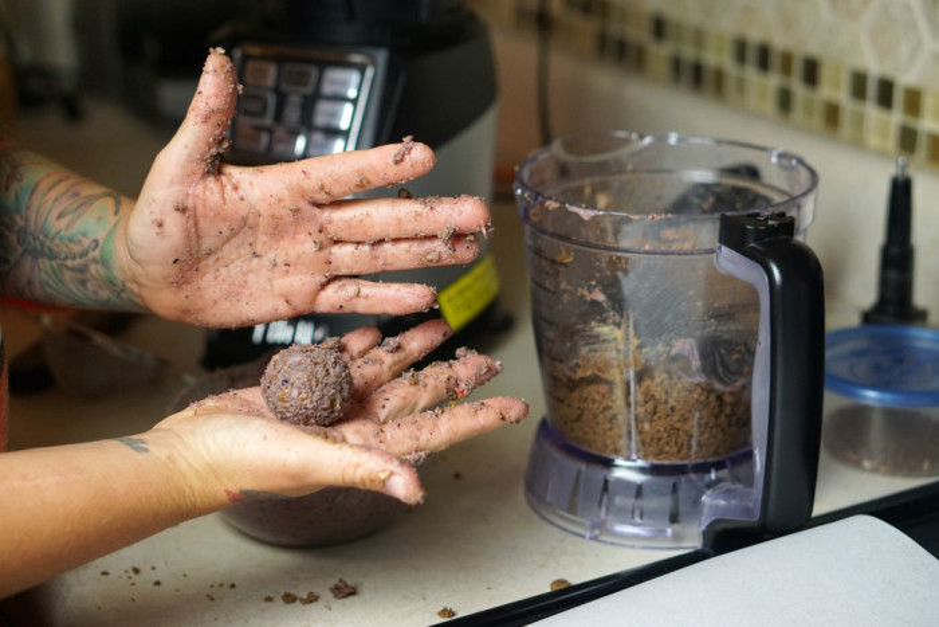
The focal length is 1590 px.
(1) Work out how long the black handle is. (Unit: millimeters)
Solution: 150
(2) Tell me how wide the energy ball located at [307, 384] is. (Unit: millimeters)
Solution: 40
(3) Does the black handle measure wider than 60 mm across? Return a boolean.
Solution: false
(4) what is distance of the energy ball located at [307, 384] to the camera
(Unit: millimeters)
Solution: 771
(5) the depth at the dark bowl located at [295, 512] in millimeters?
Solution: 829
